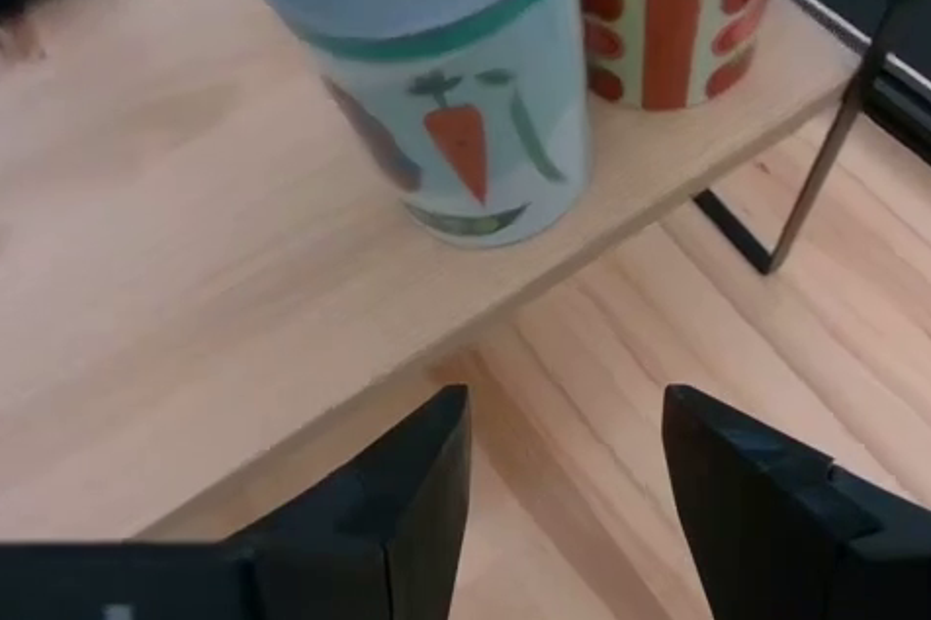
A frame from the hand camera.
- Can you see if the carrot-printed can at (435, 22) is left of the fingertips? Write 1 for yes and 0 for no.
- 1
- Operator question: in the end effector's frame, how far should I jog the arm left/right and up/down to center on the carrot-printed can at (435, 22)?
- Shift 25mm left and 62mm up.
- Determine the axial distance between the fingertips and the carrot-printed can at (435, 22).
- 26mm from the fingertips.
